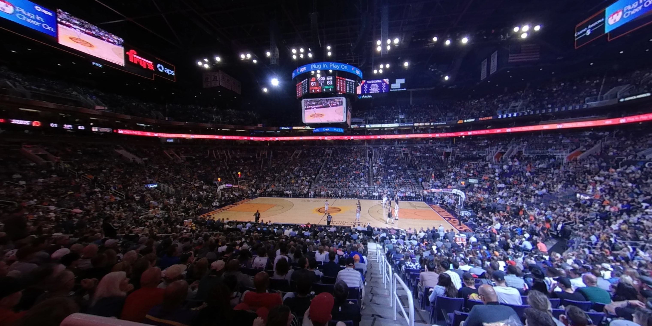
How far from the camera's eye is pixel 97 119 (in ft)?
78.0

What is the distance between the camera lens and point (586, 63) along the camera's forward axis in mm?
22078

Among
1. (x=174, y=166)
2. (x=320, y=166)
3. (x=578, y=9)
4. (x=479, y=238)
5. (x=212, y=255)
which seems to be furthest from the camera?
(x=320, y=166)

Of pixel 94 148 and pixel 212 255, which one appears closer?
pixel 212 255

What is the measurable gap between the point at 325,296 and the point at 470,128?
38.6 m

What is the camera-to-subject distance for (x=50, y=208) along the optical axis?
1321cm

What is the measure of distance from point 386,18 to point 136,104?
96.5ft

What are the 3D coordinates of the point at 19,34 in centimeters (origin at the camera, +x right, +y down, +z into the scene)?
(-1828, -767, 1323)

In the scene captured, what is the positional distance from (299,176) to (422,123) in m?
21.4

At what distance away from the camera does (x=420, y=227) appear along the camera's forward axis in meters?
16.2

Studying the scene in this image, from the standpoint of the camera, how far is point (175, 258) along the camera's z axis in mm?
5227

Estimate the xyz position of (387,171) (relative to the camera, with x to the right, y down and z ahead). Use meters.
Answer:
(9.20, 1.20, 33.16)

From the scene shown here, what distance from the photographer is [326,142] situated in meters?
42.3

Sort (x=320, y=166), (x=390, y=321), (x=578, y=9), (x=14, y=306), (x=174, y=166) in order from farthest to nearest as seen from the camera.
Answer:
(x=320, y=166) → (x=174, y=166) → (x=578, y=9) → (x=390, y=321) → (x=14, y=306)

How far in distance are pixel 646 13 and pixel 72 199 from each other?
124 feet

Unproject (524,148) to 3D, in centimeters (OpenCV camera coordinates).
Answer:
(2351, -174, 2628)

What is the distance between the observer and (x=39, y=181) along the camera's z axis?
1622 centimetres

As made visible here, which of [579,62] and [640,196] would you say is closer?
[640,196]

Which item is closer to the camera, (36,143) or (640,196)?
(640,196)

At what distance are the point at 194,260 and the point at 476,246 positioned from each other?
34.0 ft

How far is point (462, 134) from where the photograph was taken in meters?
33.8

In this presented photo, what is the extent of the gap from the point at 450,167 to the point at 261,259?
31881 millimetres

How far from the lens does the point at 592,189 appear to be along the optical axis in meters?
16.0
